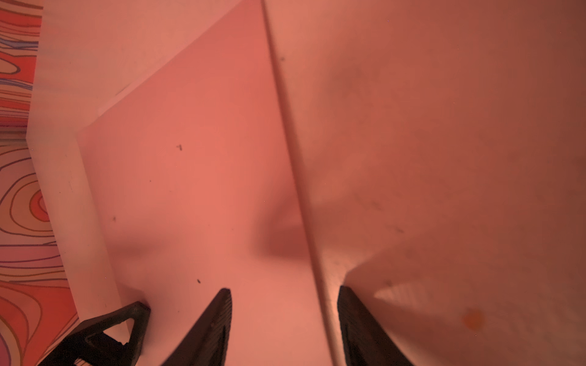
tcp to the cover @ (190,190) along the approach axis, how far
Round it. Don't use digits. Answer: Two inches
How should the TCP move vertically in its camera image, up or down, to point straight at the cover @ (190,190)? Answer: Up
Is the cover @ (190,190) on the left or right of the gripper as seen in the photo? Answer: Left
